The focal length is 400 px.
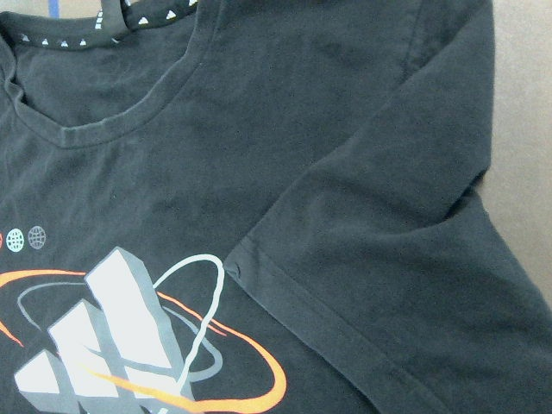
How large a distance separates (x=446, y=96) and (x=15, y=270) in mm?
321

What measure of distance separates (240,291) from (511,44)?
0.663ft

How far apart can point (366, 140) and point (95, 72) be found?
8.24 inches

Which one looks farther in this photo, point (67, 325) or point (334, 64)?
point (67, 325)

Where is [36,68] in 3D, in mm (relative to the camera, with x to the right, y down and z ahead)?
(-190, -108, 314)

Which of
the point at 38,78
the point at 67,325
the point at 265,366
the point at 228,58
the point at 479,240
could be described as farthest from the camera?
the point at 38,78

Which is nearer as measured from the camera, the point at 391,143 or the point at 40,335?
the point at 391,143

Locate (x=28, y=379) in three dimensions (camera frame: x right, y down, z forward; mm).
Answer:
(-184, 128, 292)

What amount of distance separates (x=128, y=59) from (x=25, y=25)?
0.104m

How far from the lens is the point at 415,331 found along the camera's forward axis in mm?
191

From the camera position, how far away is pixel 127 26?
0.279 m

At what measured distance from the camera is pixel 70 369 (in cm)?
28.2

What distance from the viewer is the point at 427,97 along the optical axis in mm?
208

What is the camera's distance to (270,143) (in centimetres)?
24.4

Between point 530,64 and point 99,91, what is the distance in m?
0.275

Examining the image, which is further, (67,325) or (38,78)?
(38,78)

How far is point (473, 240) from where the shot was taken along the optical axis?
7.24 inches

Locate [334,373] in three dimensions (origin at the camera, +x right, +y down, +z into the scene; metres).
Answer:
(0.031, 0.093, 0.220)

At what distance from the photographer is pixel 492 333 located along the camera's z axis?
176mm

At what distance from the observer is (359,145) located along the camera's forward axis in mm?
219

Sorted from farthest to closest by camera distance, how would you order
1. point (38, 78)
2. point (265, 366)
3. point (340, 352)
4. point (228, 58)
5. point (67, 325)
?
point (38, 78) → point (67, 325) → point (228, 58) → point (265, 366) → point (340, 352)

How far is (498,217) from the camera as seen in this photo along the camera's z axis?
205 millimetres

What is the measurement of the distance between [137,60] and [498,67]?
0.232m
